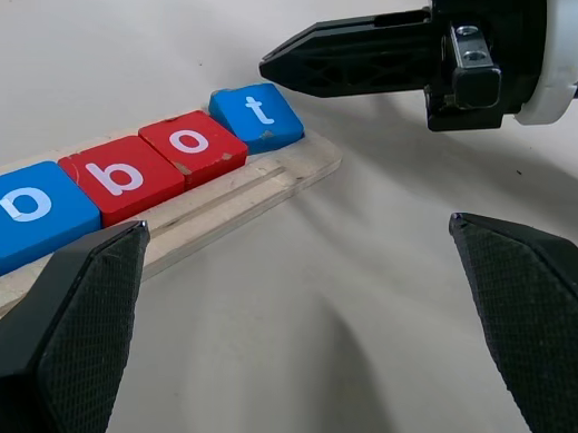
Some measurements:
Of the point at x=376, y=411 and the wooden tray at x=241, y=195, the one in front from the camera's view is the point at x=376, y=411.
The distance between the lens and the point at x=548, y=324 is 7.1 cm.
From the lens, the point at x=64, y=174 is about 13.6 cm away.
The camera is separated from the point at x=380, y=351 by 13.8 cm.
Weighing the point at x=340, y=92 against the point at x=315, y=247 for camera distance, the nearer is the point at x=315, y=247.
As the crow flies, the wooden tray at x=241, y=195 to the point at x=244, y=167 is 1.4 cm.
